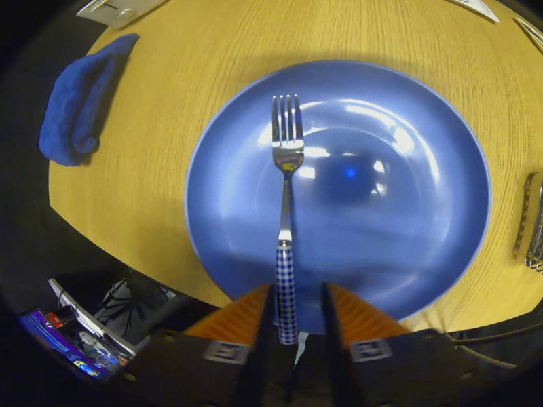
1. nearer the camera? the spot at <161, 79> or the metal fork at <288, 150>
the metal fork at <288, 150>
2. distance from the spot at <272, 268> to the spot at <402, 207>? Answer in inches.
4.2 inches
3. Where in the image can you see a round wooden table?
<165, 150>
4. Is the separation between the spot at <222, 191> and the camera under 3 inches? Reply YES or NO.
NO
